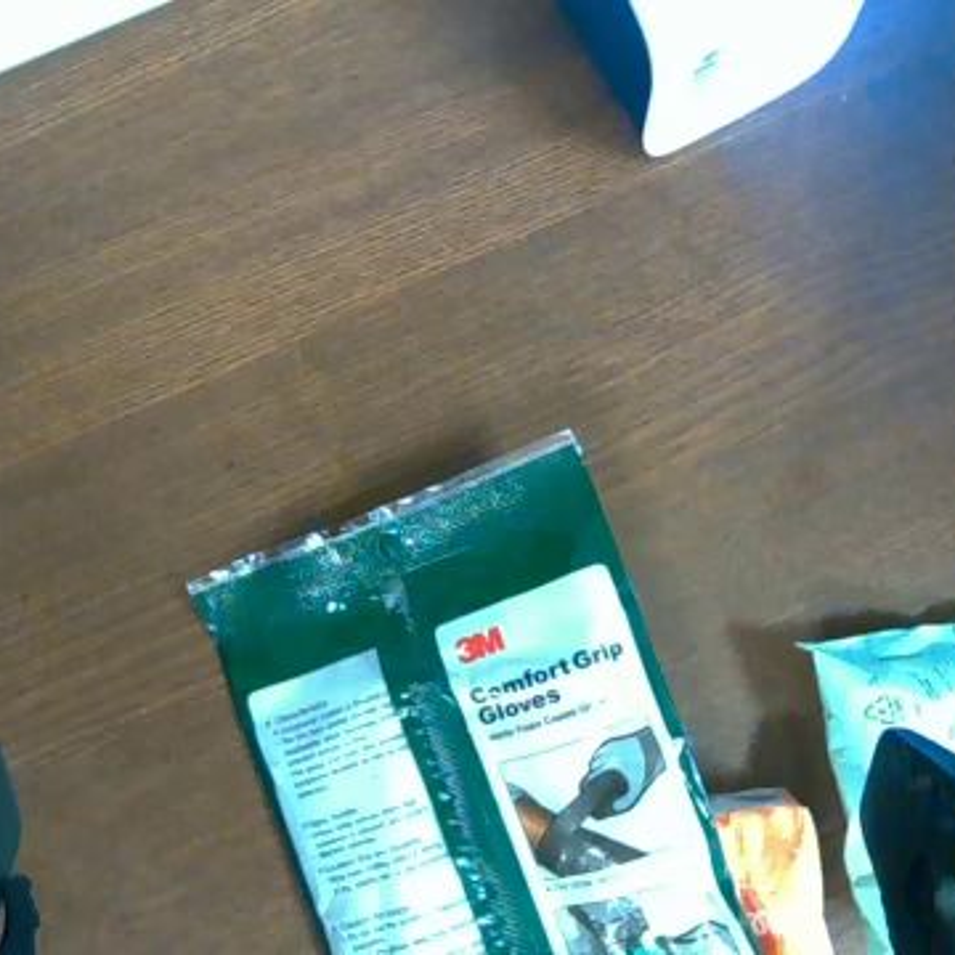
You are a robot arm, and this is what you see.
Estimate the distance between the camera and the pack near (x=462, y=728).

10.8 inches

